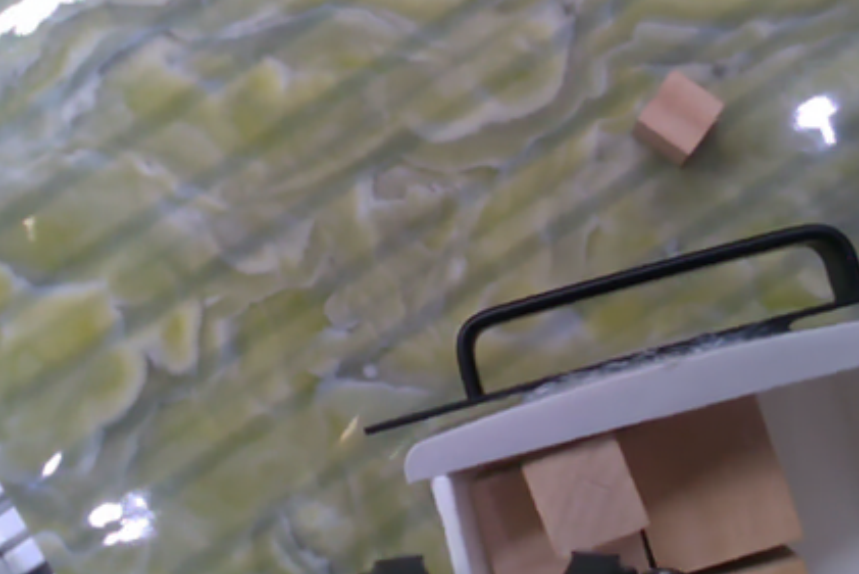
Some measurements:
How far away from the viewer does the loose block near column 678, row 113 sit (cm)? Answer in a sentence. The camera is separated from the loose block near column 678, row 113 by 43.7 cm.
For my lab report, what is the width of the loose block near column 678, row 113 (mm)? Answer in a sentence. The loose block near column 678, row 113 measures 31 mm across.
